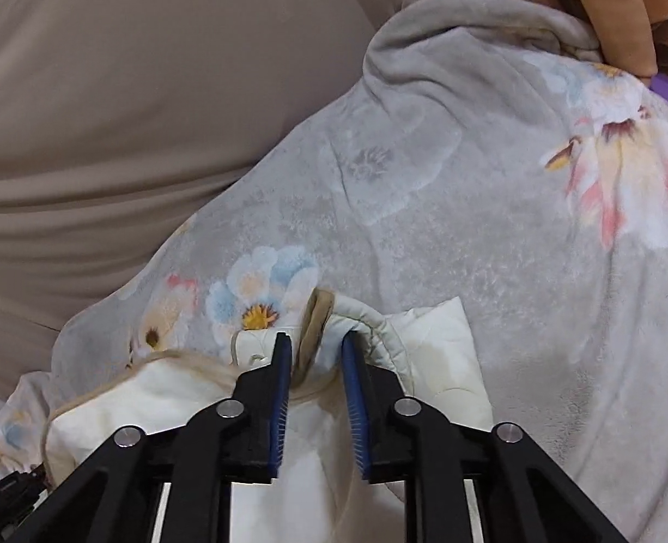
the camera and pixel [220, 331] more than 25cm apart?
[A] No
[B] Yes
B
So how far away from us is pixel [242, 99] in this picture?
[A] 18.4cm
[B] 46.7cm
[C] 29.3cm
B
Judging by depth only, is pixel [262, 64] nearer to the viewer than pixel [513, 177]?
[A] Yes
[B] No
B
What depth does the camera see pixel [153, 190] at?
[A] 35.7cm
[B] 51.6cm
B
